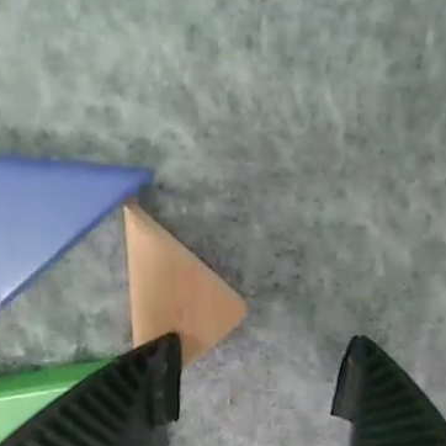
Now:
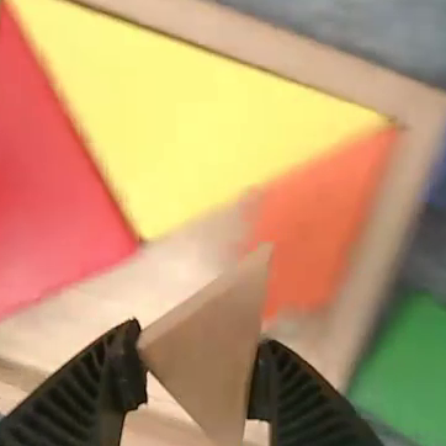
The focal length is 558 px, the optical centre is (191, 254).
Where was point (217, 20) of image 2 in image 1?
out of view
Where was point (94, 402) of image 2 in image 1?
on the gripper
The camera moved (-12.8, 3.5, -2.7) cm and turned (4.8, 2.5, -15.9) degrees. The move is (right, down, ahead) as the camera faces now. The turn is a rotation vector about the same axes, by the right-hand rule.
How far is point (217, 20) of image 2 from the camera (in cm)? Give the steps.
In image 1: out of view, so can't triangulate
Depth by eye ≈ 13.7 cm
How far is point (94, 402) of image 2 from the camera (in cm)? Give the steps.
In image 1: it moves with the camera, so can't triangulate
Depth by eye ≈ 10.1 cm
